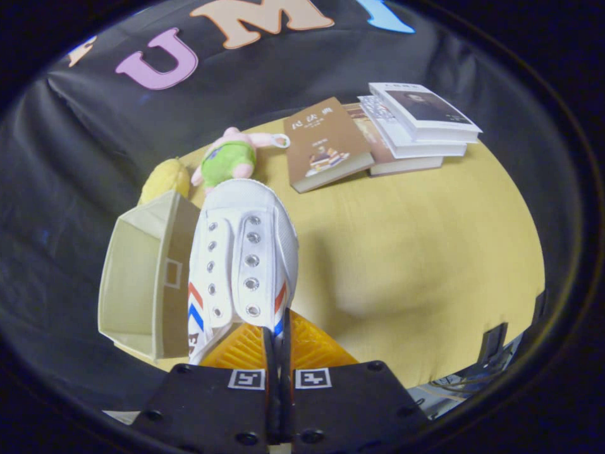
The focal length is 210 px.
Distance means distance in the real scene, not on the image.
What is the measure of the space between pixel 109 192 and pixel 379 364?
1101 millimetres

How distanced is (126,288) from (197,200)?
309mm

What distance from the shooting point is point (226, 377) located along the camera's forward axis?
2.17 inches

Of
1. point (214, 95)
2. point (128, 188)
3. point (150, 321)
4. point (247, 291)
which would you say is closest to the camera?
point (247, 291)

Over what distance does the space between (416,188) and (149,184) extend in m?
0.672

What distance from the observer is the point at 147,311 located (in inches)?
11.82

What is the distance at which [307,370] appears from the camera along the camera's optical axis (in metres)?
0.064

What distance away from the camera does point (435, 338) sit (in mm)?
226

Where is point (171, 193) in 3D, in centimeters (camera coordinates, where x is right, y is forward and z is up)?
(-19.6, 26.5, 6.0)

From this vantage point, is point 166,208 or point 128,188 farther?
point 128,188

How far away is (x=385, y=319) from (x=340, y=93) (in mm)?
774

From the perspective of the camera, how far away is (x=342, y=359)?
0.078 meters

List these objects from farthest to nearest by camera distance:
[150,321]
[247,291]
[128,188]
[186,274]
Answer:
[128,188] > [150,321] > [186,274] > [247,291]

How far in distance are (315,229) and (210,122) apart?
2.240 feet

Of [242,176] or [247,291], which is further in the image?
[242,176]

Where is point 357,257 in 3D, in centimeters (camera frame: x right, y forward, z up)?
(8.9, 32.4, -5.4)

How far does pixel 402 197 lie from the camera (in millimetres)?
348

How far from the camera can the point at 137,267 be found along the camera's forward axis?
315 millimetres

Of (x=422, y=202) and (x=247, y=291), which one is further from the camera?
(x=422, y=202)

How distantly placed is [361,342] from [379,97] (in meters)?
0.576

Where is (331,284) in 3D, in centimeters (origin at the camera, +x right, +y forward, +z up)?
(4.8, 31.6, -10.3)

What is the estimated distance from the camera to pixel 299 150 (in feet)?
1.352

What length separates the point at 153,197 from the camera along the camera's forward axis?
45.8 cm
